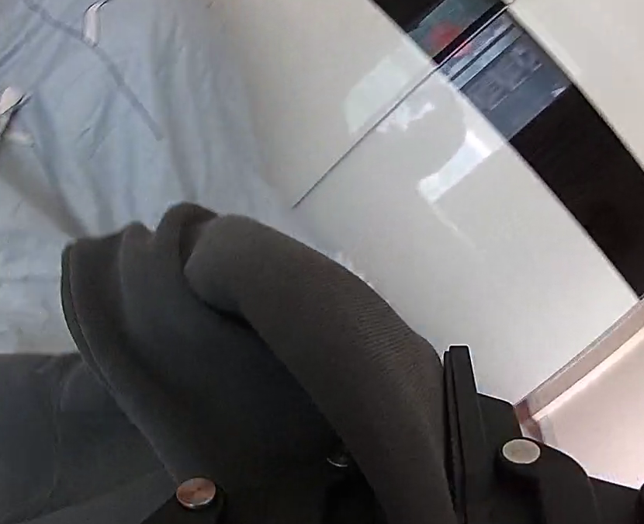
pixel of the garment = [271, 324]
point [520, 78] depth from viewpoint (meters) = 1.27
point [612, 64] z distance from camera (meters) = 1.17
